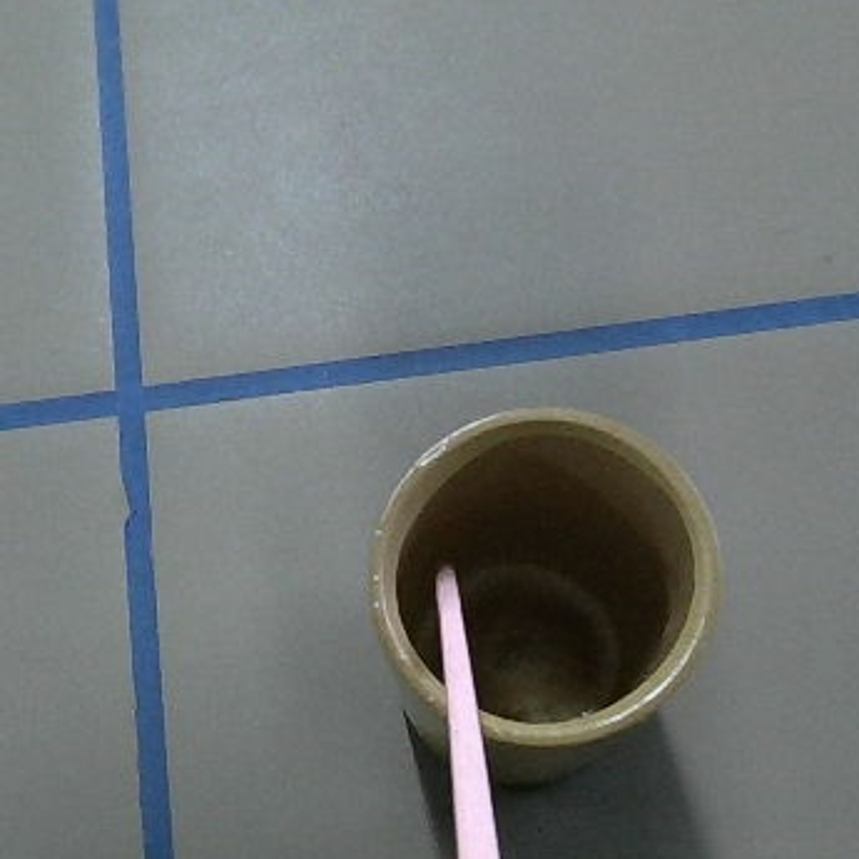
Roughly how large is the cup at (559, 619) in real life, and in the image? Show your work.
True span ≈ 8.8 cm
Endpoints: (488, 417), (605, 748)
Apparent span = √((605 - 488)² + (748 - 417)²) = 351 px
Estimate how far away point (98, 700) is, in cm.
40.3
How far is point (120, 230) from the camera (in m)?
0.44
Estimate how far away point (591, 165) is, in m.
0.44
